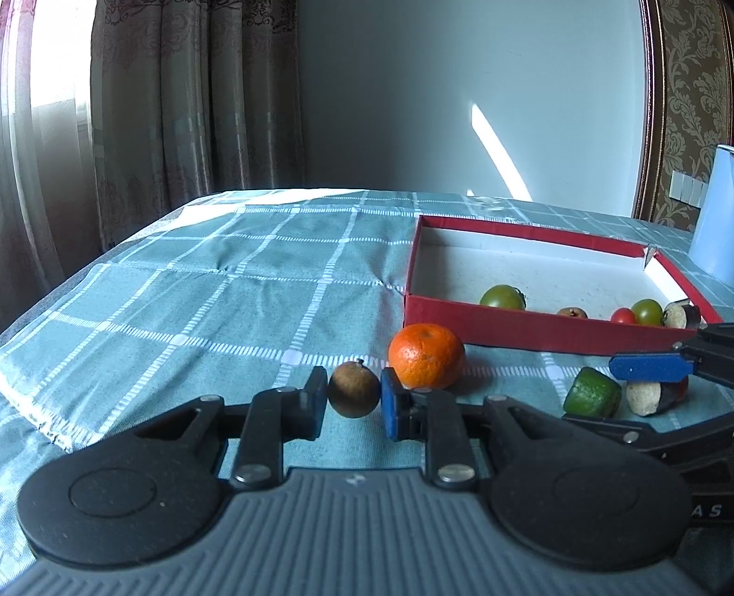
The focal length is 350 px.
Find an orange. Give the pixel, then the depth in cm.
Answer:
[426, 355], 18.5 cm

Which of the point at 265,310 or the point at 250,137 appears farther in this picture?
the point at 250,137

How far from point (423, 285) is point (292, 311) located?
0.119 metres

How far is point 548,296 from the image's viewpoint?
0.956 ft

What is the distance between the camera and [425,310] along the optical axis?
227mm

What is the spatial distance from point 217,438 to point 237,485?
0.031 metres

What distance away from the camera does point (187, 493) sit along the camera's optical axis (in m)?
0.051

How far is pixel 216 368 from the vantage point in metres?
0.208

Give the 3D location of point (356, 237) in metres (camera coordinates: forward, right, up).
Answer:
(0.405, -0.013, 0.071)

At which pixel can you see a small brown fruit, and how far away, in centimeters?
[354,389], 13.8 centimeters

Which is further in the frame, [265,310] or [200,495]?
[265,310]

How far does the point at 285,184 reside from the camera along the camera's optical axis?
4.082 feet

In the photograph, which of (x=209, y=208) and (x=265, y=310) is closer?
(x=265, y=310)

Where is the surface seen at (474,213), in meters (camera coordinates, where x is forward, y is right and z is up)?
(0.516, 0.169, 0.133)

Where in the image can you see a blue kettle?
(716,220)

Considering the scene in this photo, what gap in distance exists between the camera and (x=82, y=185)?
1.765ft

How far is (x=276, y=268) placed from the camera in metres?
0.331

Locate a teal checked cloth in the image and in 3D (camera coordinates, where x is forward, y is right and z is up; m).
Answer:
[226,294], at (0.288, -0.123, 0.003)

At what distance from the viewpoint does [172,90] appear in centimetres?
63.0

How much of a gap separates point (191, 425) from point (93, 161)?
2.438 ft

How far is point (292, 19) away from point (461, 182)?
89.5 cm
